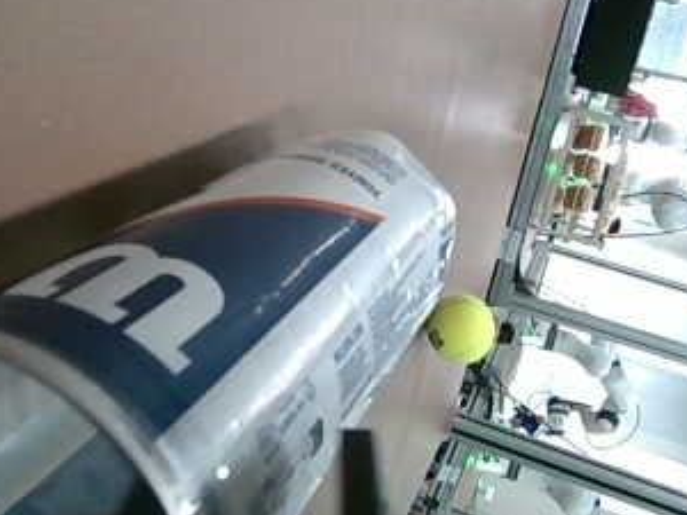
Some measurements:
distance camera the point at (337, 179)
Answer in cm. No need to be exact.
About 24 centimeters.

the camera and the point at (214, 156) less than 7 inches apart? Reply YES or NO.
NO.

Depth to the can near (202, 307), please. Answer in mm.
About 162 millimeters.

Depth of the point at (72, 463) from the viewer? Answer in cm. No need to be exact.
About 20 centimeters.

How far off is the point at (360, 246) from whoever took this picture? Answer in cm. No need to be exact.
About 22 centimeters.

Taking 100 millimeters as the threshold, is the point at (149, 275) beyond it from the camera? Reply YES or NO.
YES.

